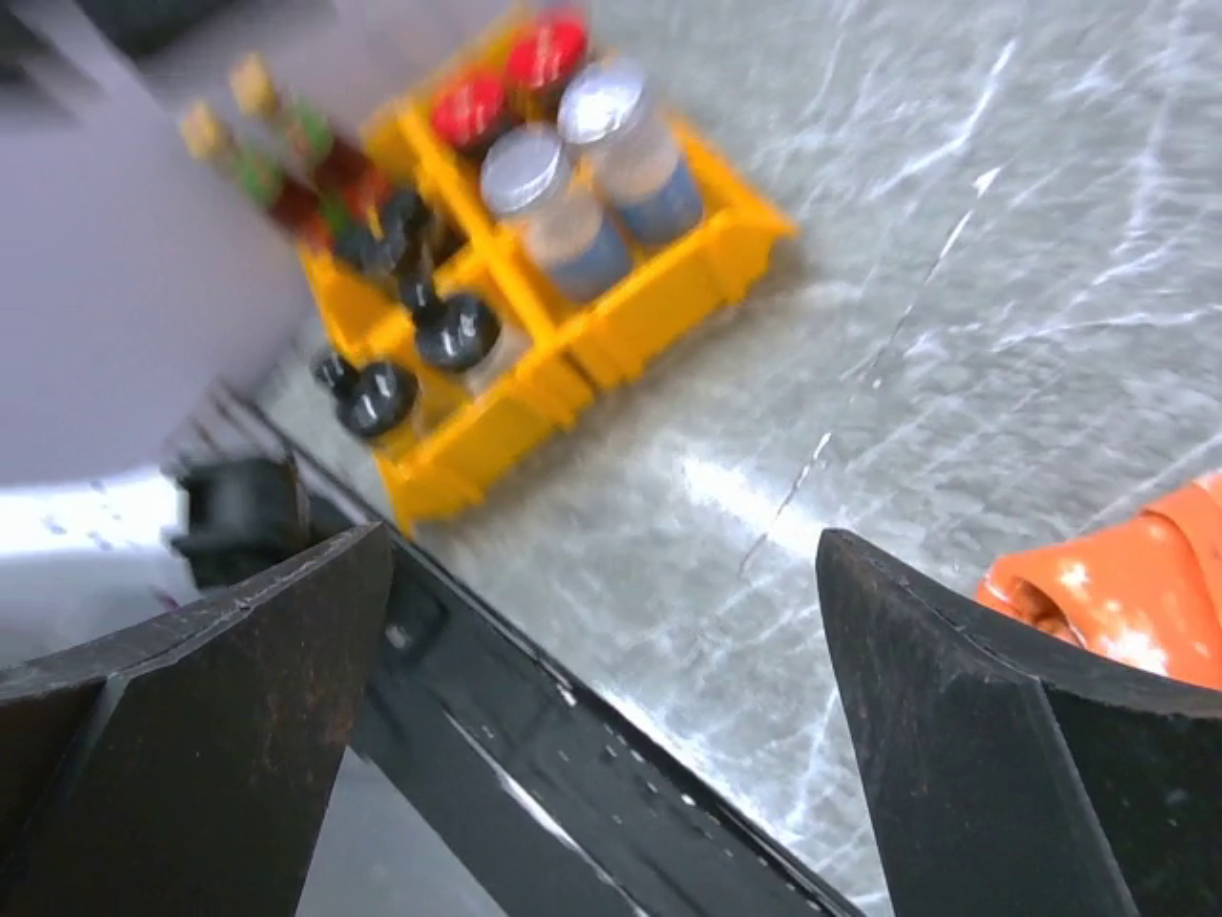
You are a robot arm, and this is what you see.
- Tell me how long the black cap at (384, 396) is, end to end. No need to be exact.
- 2 inches
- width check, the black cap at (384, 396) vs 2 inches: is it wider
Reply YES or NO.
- NO
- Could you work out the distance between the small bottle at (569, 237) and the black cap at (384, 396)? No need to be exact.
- 6 inches
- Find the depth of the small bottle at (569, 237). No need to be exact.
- 19 inches
